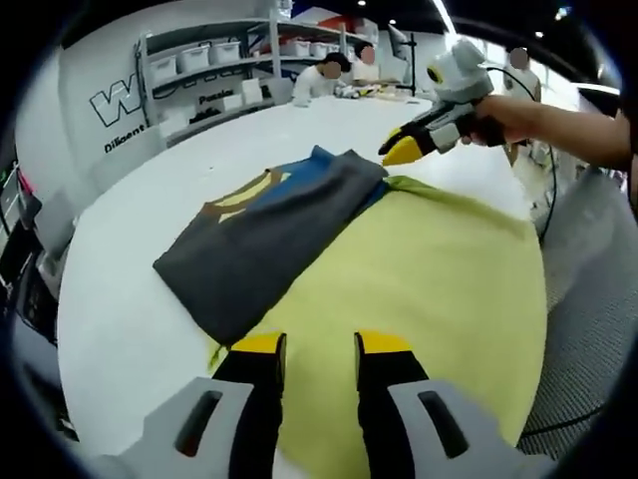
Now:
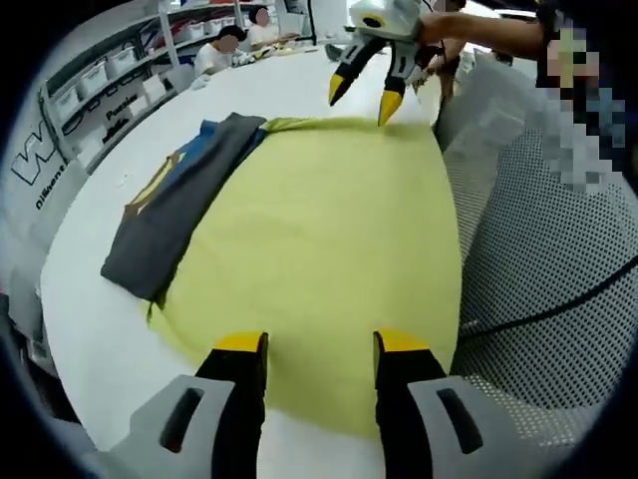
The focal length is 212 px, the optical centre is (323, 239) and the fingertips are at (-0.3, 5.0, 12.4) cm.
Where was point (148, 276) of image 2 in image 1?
[222, 308]
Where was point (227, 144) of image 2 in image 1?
[347, 185]
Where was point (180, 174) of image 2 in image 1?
[286, 198]
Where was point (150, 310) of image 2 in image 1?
[216, 354]
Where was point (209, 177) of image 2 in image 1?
[323, 216]
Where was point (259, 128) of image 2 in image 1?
[383, 179]
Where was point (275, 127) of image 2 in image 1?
[399, 185]
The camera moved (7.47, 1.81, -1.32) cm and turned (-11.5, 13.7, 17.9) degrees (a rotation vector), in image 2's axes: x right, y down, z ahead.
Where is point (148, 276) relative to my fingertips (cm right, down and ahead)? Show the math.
Same point in image 1: (222, 308)
Lens distortion: too large to triangulate
Estimated depth ≈ 15.4 cm
Right of the camera ≈ -17.5 cm
Down from the camera ≈ 3.7 cm
Offset = (right, down, depth) - fingertips = (-17.5, 3.7, 15.4) - (-0.3, 5.0, 12.4) = (-17.2, -1.3, 3.0) cm
Is that point where the fingertips would close? no
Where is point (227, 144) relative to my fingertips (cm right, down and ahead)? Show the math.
Same point in image 1: (347, 185)
Lens distortion: too large to triangulate
Estimated depth ≈ 25.8 cm
Right of the camera ≈ -13.7 cm
Down from the camera ≈ -13.5 cm
Offset = (right, down, depth) - fingertips = (-13.7, -13.5, 25.8) - (-0.3, 5.0, 12.4) = (-13.4, -18.5, 13.4) cm
Is that point where the fingertips would close? no
